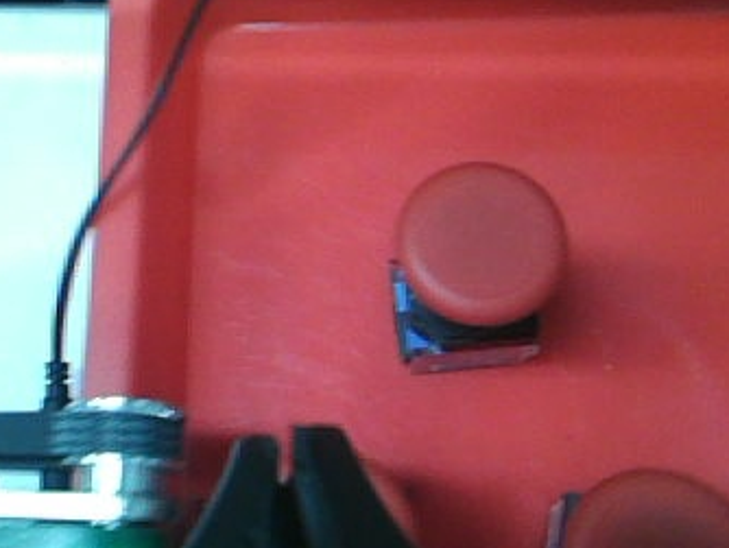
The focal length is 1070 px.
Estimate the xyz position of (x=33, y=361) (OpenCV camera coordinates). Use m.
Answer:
(-0.096, 0.026, 0.309)

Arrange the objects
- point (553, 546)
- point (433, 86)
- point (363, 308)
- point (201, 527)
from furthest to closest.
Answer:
point (433, 86), point (363, 308), point (553, 546), point (201, 527)

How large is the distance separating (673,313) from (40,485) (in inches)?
6.98

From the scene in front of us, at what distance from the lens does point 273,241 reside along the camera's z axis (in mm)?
317

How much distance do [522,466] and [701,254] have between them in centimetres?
8.0

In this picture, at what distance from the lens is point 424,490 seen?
0.295m

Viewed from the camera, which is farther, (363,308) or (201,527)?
(363,308)

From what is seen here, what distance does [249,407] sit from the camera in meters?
0.302

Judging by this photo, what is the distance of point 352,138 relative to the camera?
32.7cm

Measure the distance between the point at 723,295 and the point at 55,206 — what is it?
0.197m

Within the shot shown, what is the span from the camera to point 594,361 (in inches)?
12.01

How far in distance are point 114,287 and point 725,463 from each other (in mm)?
168

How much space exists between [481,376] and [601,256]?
5.0 cm

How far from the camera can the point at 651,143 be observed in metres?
0.324

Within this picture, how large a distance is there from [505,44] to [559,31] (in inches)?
0.66

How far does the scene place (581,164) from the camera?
0.322 m

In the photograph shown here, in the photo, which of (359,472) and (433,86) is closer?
(359,472)

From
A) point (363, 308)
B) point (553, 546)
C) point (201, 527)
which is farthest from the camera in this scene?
point (363, 308)

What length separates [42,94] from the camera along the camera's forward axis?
335 mm

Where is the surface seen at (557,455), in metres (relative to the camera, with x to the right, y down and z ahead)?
(0.052, 0.048, 0.297)

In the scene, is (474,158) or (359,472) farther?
(474,158)

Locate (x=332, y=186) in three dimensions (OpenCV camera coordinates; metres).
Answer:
(-0.009, -0.026, 0.322)

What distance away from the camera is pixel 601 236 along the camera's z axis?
1.036 ft
